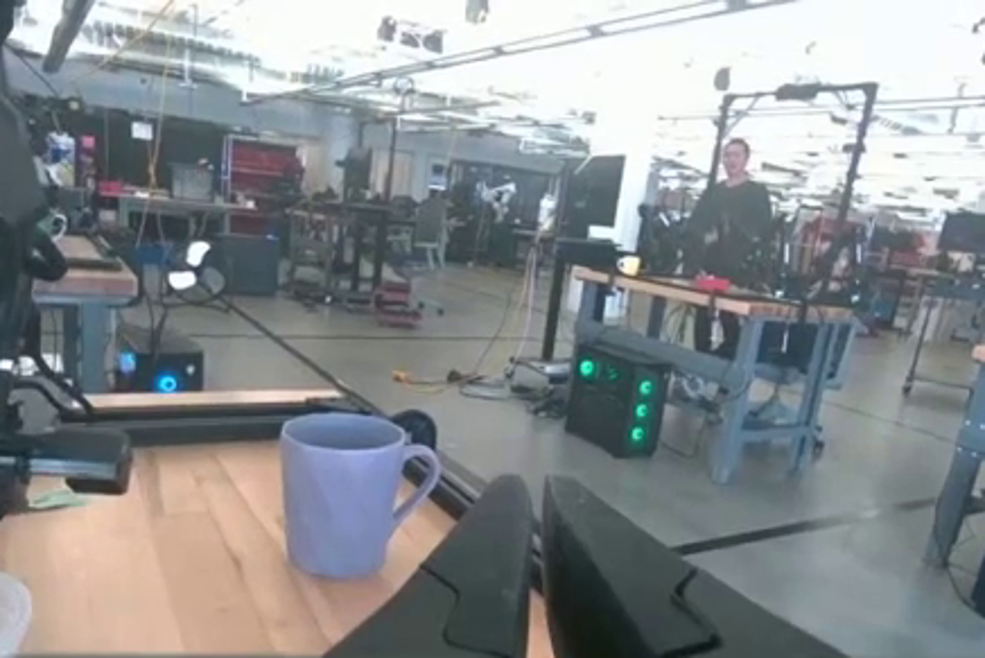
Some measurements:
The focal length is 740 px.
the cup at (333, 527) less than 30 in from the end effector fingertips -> Yes
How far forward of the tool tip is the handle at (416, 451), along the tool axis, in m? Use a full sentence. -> Only counting the approach direction, the handle at (416, 451) is forward of the fingertip plane by 0.407 m.
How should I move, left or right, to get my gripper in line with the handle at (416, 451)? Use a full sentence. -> To line up with the handle at (416, 451), the gripper must shift left.
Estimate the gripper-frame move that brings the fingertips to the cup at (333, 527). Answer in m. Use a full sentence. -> The TCP reaches the cup at (333, 527) after a tool-frame translation of 0.103 m to the left, 0.200 m down and 0.350 m forward.
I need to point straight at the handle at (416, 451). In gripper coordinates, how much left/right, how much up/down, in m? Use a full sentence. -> The sideways and vertical offset from the gripper's axis to the handle at (416, 451) is 0.048 m to the left and 0.168 m down.
